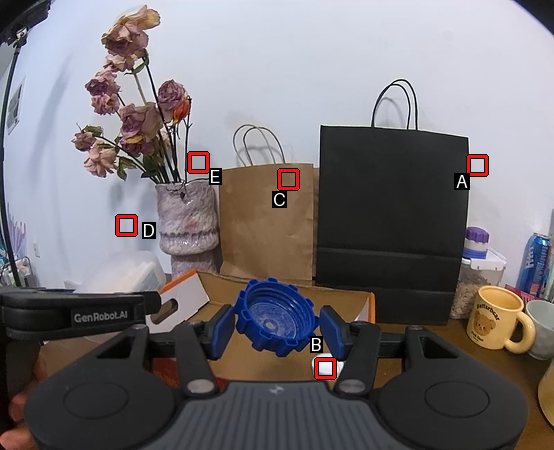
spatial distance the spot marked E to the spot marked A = 63.3 cm
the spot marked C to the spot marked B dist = 33.0 cm
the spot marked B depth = 30.2 cm
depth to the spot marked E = 57.5 cm
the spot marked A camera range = 39.6 cm
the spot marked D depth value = 70.5 cm
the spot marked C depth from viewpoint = 46.7 cm
